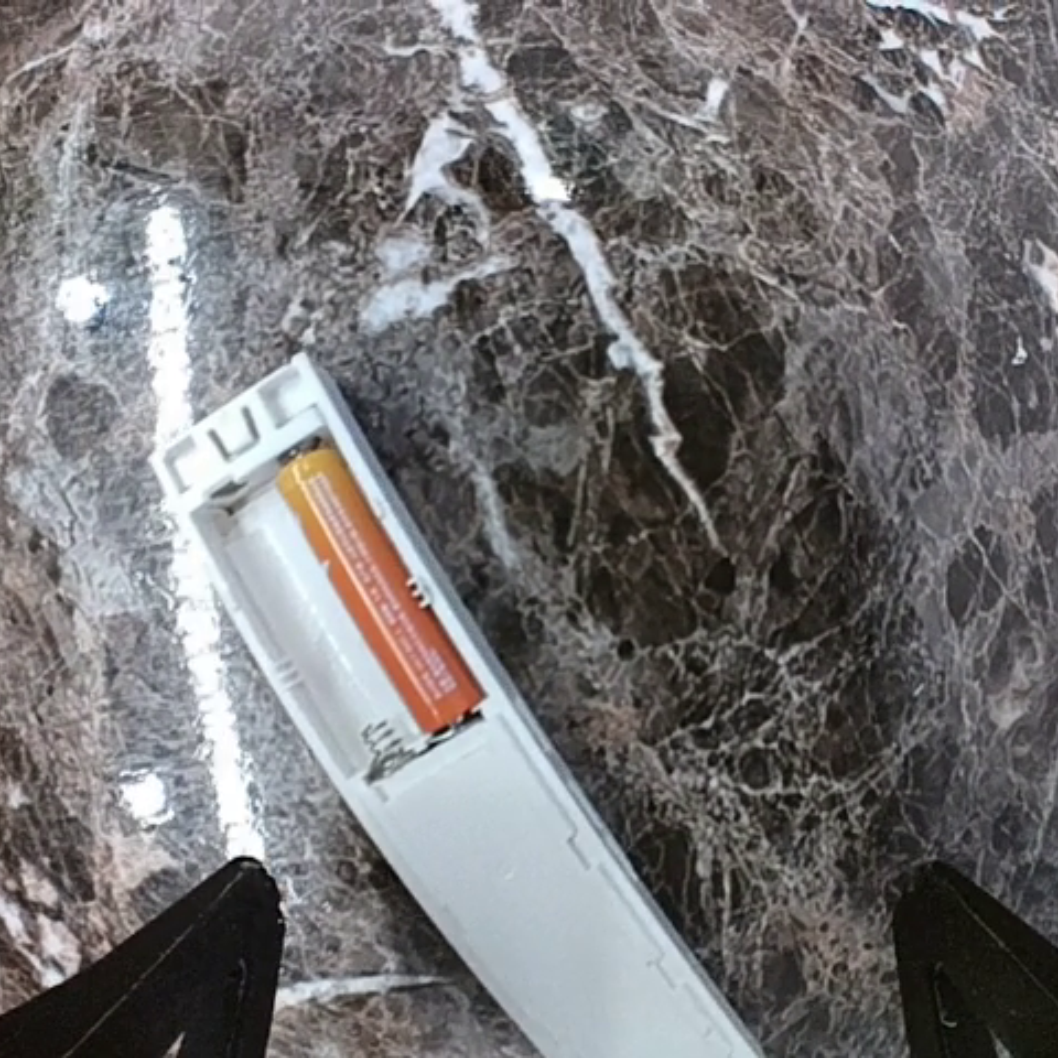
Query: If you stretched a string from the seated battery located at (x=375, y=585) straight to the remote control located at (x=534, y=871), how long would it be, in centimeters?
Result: 4.8 cm
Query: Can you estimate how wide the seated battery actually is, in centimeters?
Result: 1.1 cm
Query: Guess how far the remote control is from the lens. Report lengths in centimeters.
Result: 10.3 cm
